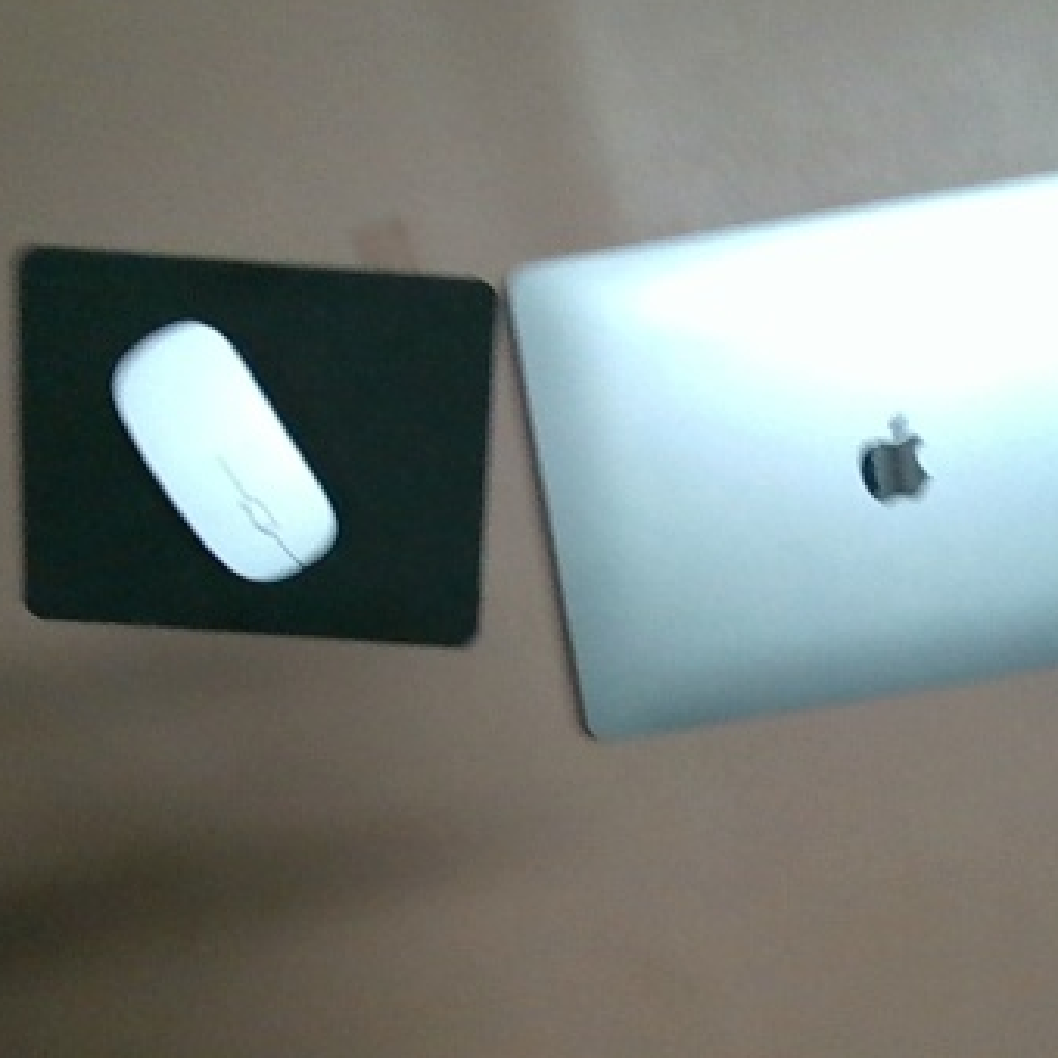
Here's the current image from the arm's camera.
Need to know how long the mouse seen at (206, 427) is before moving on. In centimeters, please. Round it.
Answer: roughly 12 cm
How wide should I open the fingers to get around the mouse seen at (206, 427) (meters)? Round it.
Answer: roughly 0.06 m
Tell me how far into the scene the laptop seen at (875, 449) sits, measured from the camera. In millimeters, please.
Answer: roughly 528 mm
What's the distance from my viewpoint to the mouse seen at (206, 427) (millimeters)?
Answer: roughly 505 mm
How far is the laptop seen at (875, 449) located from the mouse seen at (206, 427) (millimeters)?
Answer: roughly 287 mm
